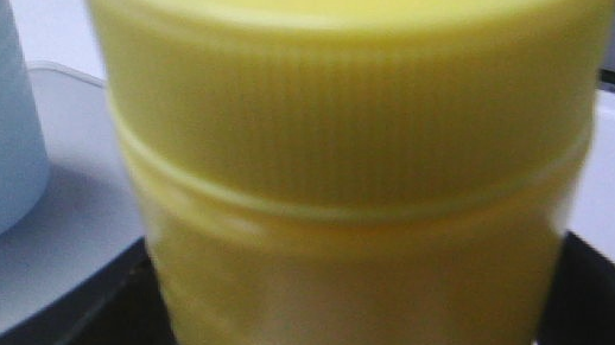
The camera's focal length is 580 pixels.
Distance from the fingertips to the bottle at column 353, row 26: 7 cm.
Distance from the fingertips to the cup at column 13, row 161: 13 cm.
